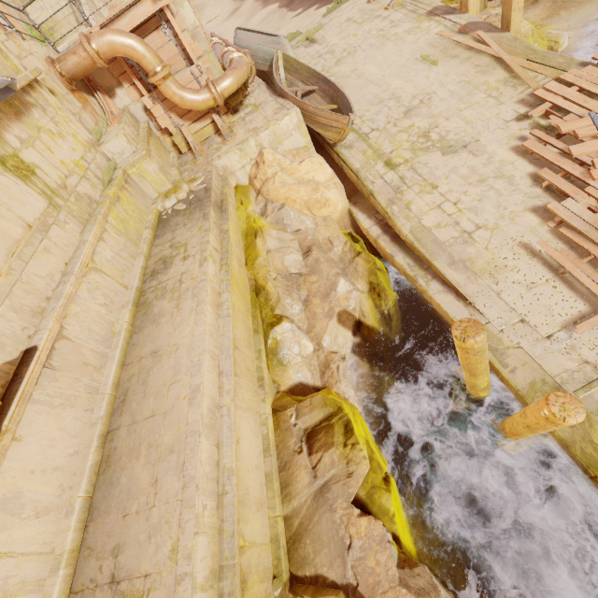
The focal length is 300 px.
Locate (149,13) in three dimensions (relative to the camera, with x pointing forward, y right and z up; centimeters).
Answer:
(738, -368, 705)

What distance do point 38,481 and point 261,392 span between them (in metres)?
2.98

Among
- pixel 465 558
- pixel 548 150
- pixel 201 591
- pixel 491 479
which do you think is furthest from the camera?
pixel 548 150

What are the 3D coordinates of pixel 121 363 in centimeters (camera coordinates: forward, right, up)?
(491, -293, -107)

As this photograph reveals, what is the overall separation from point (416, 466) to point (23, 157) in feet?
29.3

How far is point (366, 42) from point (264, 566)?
14700mm

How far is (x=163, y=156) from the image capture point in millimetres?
8820

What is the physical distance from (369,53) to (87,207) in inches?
414

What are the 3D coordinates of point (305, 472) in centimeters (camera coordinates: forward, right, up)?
(443, 9, -257)

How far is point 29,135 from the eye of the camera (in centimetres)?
546

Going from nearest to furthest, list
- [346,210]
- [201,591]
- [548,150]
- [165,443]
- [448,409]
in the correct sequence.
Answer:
[201,591], [165,443], [448,409], [548,150], [346,210]

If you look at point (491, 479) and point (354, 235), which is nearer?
point (491, 479)

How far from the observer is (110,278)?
5645 mm

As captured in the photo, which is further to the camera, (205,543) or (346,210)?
(346,210)

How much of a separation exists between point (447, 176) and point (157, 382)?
757 cm

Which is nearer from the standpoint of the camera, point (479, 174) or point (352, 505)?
point (352, 505)

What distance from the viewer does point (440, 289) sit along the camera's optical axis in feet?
20.5

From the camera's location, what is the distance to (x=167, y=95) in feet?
26.9

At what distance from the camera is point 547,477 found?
4.92 meters

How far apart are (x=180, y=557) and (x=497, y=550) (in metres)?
4.83

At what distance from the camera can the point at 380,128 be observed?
338 inches

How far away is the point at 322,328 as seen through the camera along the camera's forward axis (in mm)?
6434

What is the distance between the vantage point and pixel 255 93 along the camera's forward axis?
1038 cm
